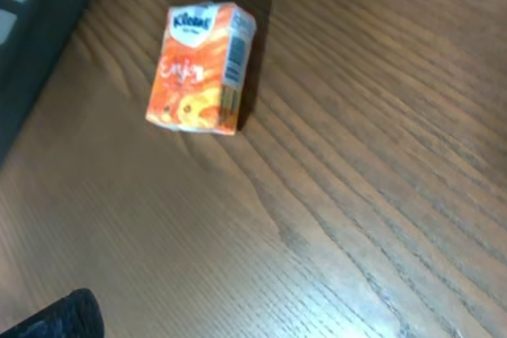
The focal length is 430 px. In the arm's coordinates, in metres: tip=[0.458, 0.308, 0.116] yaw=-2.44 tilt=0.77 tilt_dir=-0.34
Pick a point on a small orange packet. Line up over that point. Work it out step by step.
Small orange packet: pixel (209, 34)
Where the gripper would land: (424, 284)
Error right in the picture ≈ -0.110 m
Error up in the picture ≈ 0.138 m
Picture right, in the arm's axes = (cos(yaw), sin(yaw)) = (cos(-2.44), sin(-2.44)) = (-0.764, -0.645)
Picture up, in the arm's axes = (-sin(yaw), cos(yaw)) = (0.645, -0.764)
Move = error right · picture right + error up · picture up = -0.110 · (-0.764, -0.645) + 0.138 · (0.645, -0.764) = (0.173, -0.034) m
Goal = tip + move = (0.458, 0.308) + (0.173, -0.034) = (0.631, 0.274) m
Length of the move = √(0.173² + (-0.034)²) = 0.176 m
Already lined up (within 0.02 m)? 0.176 ≥ 0.02, so no
